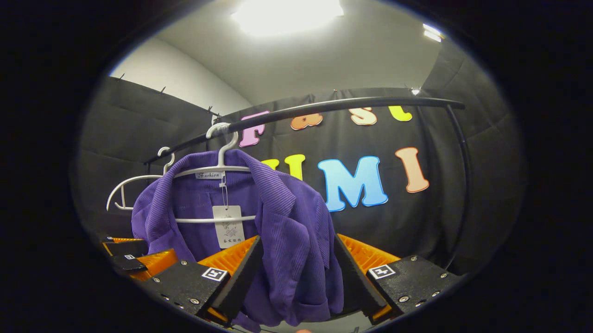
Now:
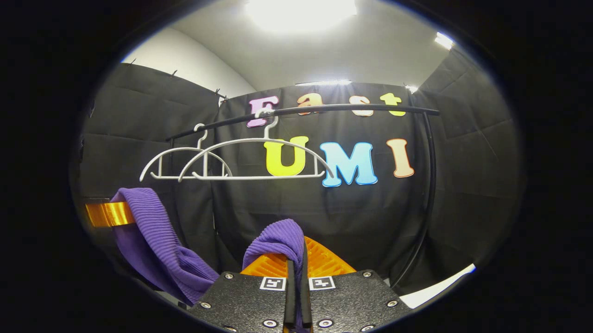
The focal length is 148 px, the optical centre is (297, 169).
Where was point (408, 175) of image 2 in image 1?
[422, 188]
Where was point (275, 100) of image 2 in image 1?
hidden
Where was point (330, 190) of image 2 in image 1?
[332, 215]
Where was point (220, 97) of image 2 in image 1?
[213, 115]
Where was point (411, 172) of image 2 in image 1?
[426, 184]
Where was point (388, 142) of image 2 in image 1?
[397, 153]
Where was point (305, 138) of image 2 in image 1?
[302, 157]
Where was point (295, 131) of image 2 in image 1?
[290, 149]
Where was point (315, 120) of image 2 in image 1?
[312, 135]
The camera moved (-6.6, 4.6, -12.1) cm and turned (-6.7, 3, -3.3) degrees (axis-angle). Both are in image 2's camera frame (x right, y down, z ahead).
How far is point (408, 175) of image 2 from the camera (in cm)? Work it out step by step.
Same point in image 1: (422, 188)
Lens distortion: too large to triangulate
Depth by eye ≈ 75.8 cm
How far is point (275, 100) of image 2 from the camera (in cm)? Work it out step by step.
Same point in image 1: hidden, so can't triangulate
Depth by eye ≈ 110.3 cm
